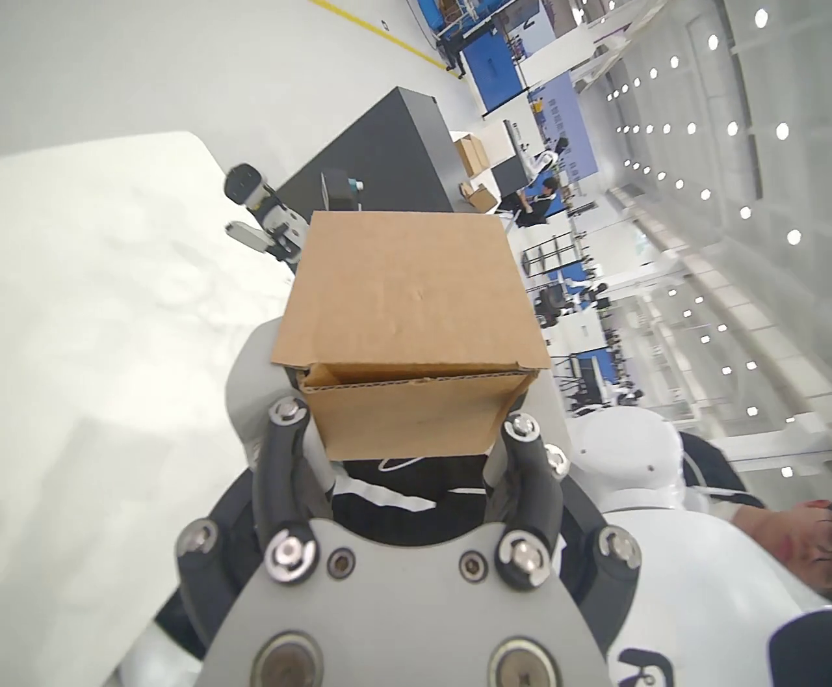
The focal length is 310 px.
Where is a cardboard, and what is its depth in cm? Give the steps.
Location: (469, 146)
Edges: (465, 136), (480, 173)
Span in pixels = sqrt((480 - 465)**2 + (173 - 136)**2) = 40 px
Actual span ~ 24.4 cm
Distance = focal length * actual span / span in pixels = 310 * 24.4 / 40 = 189.1 cm
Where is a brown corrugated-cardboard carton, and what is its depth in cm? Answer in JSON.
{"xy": [411, 339], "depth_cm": 9.6}
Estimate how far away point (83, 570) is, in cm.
32.9
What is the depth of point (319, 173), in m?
1.123
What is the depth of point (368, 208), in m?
1.132
